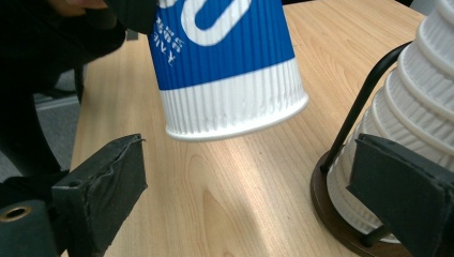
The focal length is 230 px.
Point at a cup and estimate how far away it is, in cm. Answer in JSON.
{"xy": [228, 69], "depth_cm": 9.0}
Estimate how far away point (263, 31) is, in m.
0.09
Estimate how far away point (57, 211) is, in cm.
5.6
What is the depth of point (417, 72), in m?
0.10
